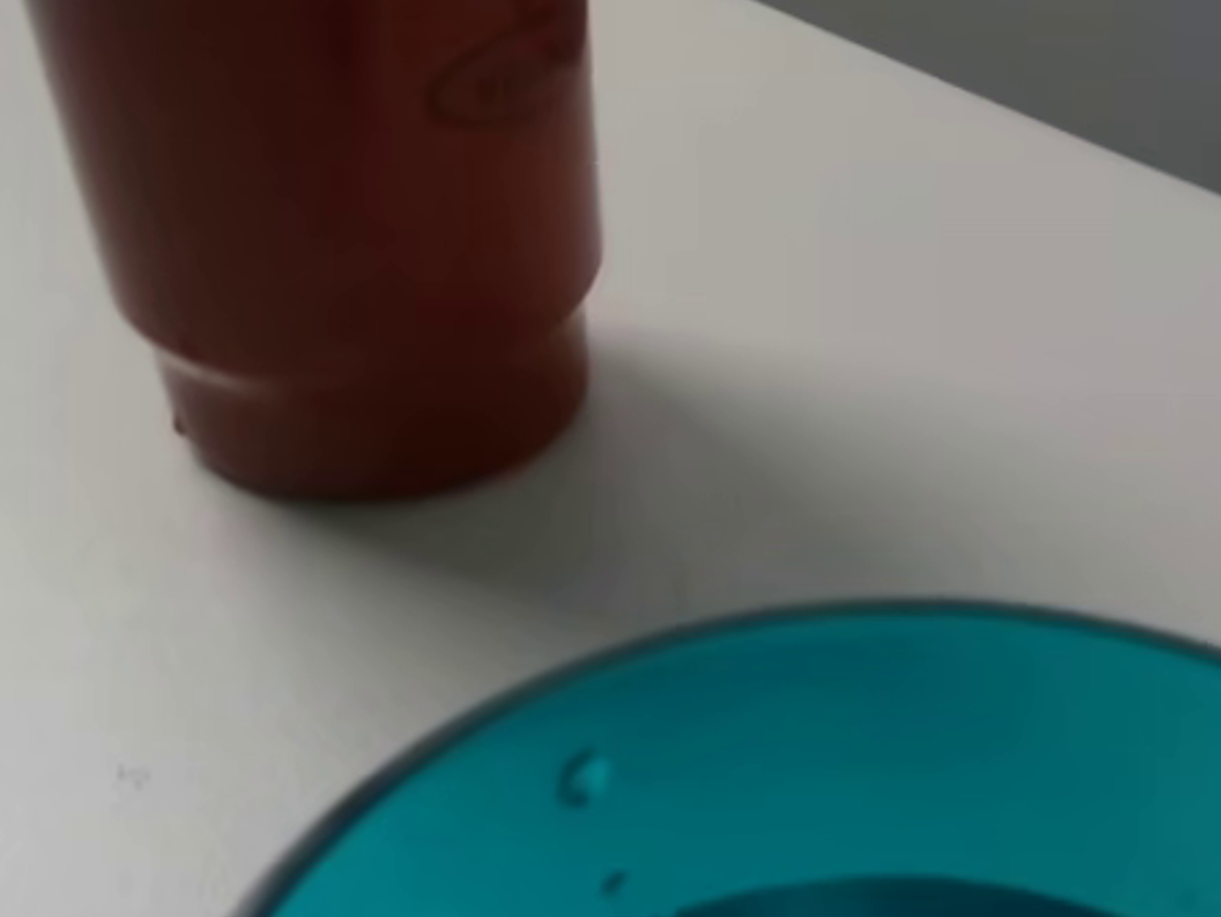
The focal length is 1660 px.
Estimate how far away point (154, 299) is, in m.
0.238
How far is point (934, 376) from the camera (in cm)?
29.5
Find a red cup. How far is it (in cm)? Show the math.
Pixel: (327, 206)
Opposite edges: (99, 243), (600, 243)
Span in the image = 600 - 99 = 501 px
Actual span: about 7.2 cm
Distance = focal length * actual span / span in the image = 1660 * 7.2 / 501 = 23.9 cm
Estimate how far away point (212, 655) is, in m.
0.238
